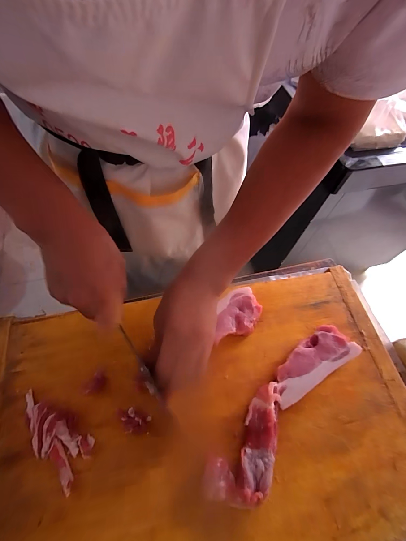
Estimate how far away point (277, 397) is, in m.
0.32
